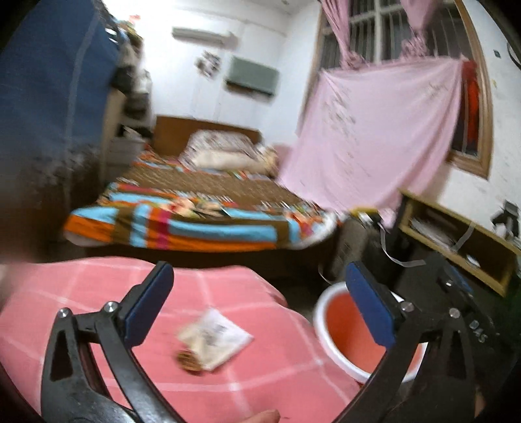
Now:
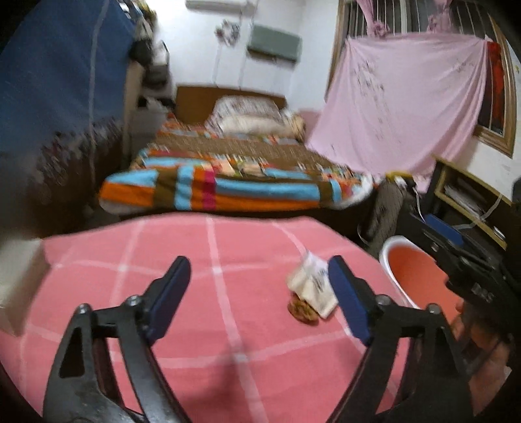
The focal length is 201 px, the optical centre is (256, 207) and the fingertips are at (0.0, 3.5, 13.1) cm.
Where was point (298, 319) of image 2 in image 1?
[182, 368]
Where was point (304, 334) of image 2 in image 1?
[187, 381]
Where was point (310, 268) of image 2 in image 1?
[206, 323]
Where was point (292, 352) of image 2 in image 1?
[178, 392]
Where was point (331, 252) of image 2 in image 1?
[240, 308]
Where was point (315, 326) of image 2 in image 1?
[198, 376]
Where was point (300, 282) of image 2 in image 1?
[190, 336]
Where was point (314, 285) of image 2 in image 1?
[204, 340]
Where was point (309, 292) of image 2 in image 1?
[198, 345]
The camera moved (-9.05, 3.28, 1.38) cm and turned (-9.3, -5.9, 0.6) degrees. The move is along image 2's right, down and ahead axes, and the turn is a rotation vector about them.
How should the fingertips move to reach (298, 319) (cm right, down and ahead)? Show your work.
Same point in image 1: (182, 368)
Lens distortion: too large to triangulate
Depth by eye ~ 15.4 cm
Right of the camera ~ 3.6 cm
Down from the camera ~ 9.8 cm
Offset = (right, down, depth) - fingertips = (3.6, 9.8, 15.4) - (0.0, 3.5, 13.1) = (3.6, 6.3, 2.3) cm
Between the fingers? no
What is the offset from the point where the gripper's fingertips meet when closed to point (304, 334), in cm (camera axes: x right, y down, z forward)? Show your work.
Same point in image 1: (187, 381)
Lens distortion: too large to triangulate
Depth by eye ~ 14.0 cm
Right of the camera ~ 4.0 cm
Down from the camera ~ 10.7 cm
Offset = (right, down, depth) - fingertips = (4.0, 10.7, 14.0) - (0.0, 3.5, 13.1) = (4.0, 7.2, 0.9) cm
Between the fingers? no
